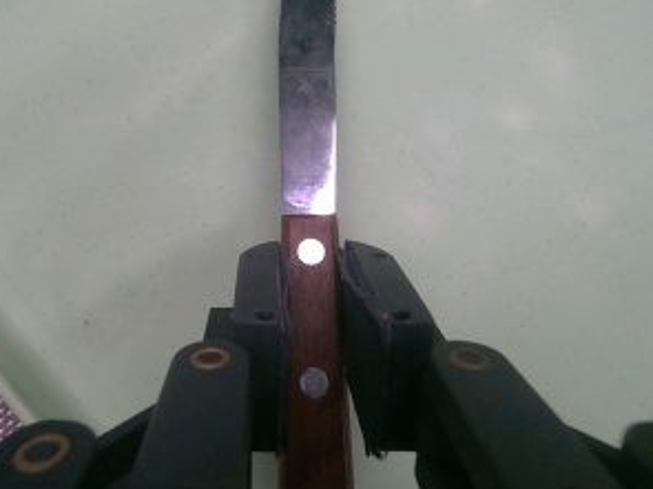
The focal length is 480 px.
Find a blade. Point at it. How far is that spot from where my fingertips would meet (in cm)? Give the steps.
Where the fingertips would meet: at (305, 288), depth ≈ 11.4 cm
Blade: at (304, 85), depth ≈ 10.3 cm
Ahead = object depth - fingertip depth = 10.3 - 11.4 = -1.1 cm
Right of the fingertips ≈ -0.1 cm
Down from the fingertips ≈ -4.4 cm
Total distance = √(ahead² + right² + down²) = √((-1.1)² + (-0.1)² + (-4.4)²) = 4.5 cm
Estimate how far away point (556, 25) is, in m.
0.154
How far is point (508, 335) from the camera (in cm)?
12.8
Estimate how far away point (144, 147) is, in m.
0.134
